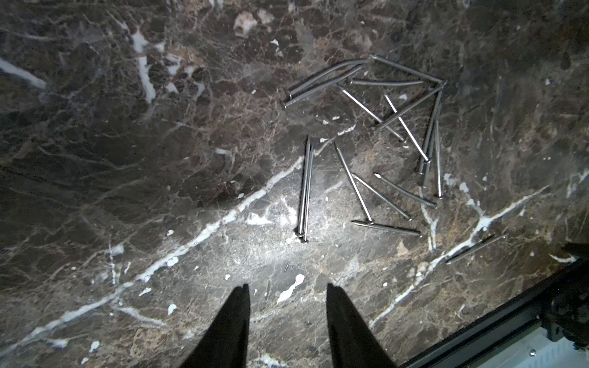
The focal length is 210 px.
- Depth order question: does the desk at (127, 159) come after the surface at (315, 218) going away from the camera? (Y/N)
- N
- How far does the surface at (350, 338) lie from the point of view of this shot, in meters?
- 0.067 m
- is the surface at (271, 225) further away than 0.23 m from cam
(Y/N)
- N
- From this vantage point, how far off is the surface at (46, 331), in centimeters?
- 13.8 cm
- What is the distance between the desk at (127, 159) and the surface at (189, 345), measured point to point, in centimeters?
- 14.2 cm
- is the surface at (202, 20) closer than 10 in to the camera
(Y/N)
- Y
